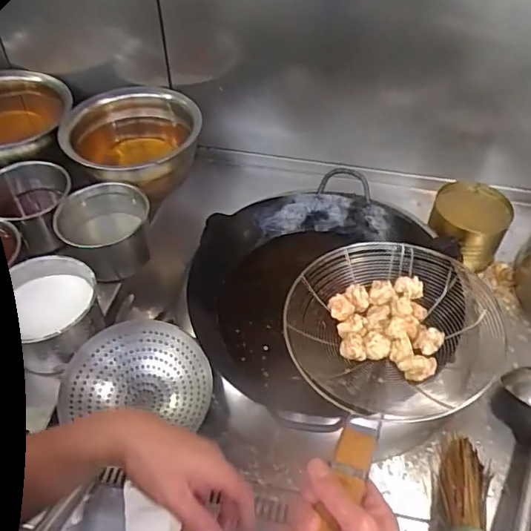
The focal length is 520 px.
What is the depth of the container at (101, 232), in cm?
100.3
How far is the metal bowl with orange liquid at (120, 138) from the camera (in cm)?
114.9
